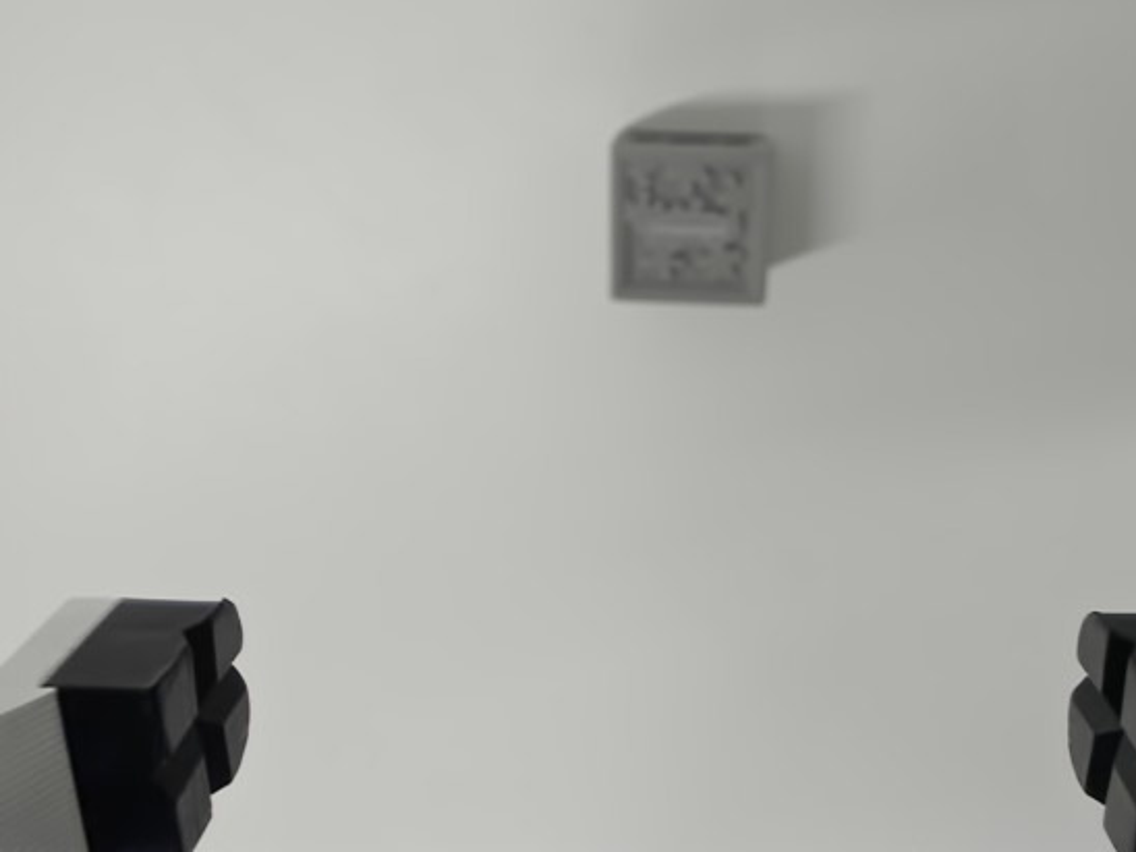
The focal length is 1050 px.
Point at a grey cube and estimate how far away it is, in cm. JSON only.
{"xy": [689, 189], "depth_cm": 35.4}
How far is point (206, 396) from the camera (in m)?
0.428
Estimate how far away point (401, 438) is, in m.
0.432
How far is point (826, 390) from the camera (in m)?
0.425
